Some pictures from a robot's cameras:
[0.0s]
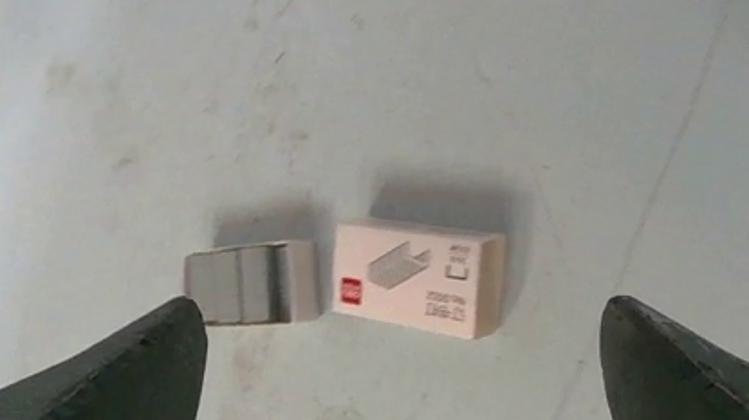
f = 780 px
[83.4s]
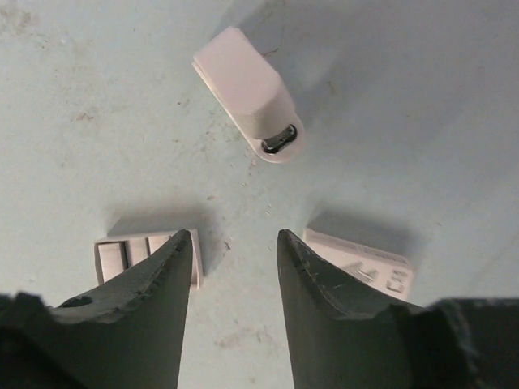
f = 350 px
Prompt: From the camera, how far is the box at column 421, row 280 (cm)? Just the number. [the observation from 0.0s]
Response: 23.8

